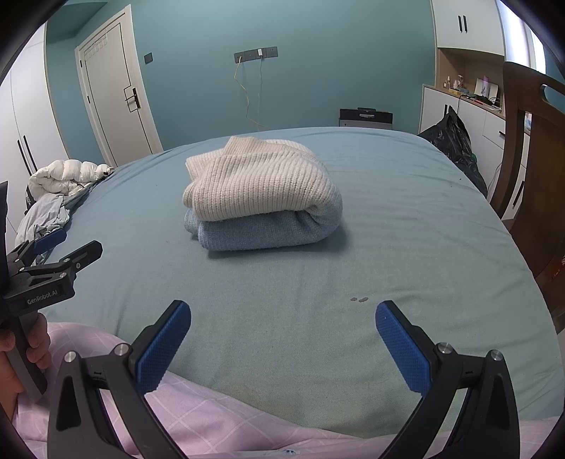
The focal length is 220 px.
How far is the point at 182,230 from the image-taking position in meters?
0.32

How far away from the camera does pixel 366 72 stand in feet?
3.86

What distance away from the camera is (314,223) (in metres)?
0.23

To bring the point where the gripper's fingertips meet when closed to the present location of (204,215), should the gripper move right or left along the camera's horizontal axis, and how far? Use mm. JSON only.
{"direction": "left", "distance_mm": 82}

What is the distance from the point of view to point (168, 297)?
22.9 centimetres

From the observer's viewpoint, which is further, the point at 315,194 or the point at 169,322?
the point at 315,194

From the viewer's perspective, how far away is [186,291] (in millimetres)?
235

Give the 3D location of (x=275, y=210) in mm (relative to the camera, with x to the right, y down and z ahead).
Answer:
(-8, -31, 213)

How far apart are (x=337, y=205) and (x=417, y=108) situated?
1812 millimetres

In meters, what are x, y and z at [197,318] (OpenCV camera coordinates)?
(-0.090, 0.082, 0.208)

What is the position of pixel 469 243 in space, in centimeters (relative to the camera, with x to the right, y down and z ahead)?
(25.4, 0.3, 21.6)

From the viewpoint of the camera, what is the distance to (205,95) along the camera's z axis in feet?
4.41

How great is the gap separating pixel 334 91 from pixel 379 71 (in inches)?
16.14

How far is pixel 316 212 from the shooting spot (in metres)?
0.21

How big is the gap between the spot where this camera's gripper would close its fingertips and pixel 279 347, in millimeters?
80

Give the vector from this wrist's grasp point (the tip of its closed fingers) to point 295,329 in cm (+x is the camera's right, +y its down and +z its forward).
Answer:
(1.0, 4.6, 6.3)

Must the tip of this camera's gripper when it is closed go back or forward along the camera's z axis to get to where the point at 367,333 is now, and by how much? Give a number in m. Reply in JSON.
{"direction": "forward", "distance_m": 0.048}

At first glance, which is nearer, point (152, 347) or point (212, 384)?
point (152, 347)

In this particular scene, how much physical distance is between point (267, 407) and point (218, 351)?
0.07 meters

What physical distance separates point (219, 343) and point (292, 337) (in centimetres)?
7.0

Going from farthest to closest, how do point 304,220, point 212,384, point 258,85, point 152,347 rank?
point 258,85 → point 304,220 → point 212,384 → point 152,347

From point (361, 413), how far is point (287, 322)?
0.11 m

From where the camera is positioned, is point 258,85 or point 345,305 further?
point 258,85

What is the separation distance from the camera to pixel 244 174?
8.23 inches

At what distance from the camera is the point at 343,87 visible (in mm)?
1283

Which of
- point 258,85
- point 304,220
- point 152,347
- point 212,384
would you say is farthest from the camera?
point 258,85

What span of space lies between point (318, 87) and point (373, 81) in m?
0.44
